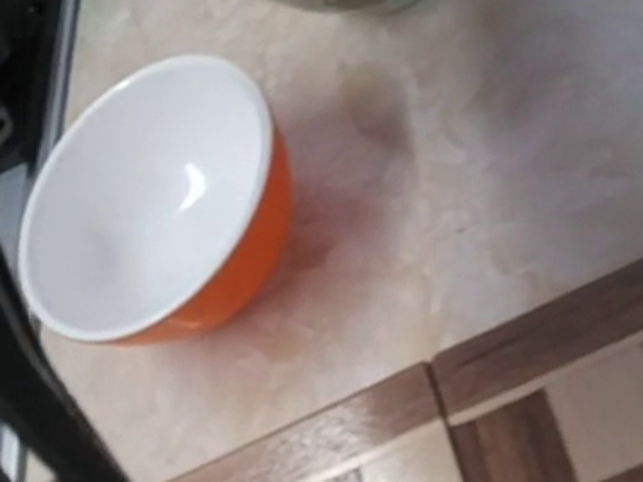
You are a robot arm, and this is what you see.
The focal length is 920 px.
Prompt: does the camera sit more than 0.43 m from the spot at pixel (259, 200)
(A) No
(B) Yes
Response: (A) No

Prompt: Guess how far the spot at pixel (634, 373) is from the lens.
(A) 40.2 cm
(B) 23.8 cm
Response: (B) 23.8 cm

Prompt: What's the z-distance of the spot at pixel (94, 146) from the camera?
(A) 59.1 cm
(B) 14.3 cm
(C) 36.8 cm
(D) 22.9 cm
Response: (C) 36.8 cm

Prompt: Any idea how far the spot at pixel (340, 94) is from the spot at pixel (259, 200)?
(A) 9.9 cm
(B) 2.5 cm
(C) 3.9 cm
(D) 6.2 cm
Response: (A) 9.9 cm

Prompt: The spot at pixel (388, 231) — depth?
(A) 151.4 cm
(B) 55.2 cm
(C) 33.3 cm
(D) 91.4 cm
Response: (C) 33.3 cm

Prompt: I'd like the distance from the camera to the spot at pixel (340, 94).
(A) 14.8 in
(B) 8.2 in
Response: (A) 14.8 in

